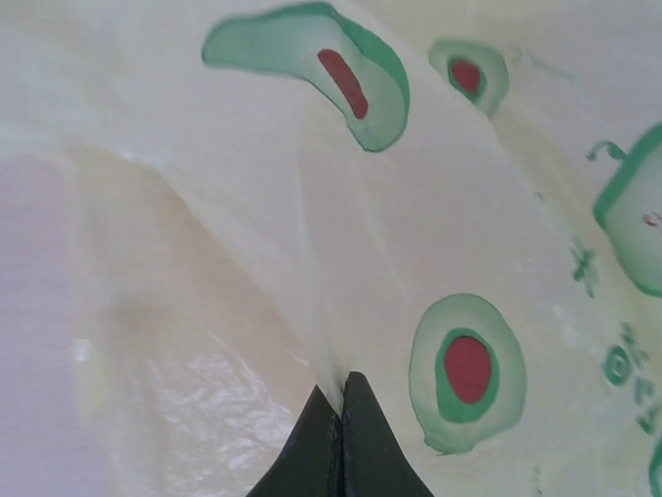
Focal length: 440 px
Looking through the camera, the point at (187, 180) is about 23.2 centimeters away.
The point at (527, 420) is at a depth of 23.3 centimeters.
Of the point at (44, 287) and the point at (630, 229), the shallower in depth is the point at (44, 287).
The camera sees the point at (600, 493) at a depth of 22.8 centimeters.
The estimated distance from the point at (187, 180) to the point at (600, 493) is 27.4 centimeters.
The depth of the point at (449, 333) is 23.3 centimeters.
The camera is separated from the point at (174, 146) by 23.6 centimeters.
